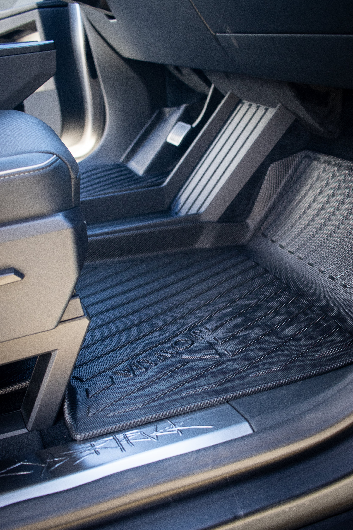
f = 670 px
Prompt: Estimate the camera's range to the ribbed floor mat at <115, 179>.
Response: It's roughly 2.17 metres from the lens.

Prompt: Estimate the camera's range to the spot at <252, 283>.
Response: It's roughly 1.80 metres from the lens.

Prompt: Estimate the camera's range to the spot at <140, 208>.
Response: It's roughly 2.07 metres from the lens.

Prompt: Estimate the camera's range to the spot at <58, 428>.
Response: It's roughly 1.42 metres from the lens.

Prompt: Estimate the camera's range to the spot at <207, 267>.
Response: It's roughly 1.89 metres from the lens.

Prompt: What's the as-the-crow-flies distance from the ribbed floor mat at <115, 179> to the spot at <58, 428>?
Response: About 0.97 metres apart.

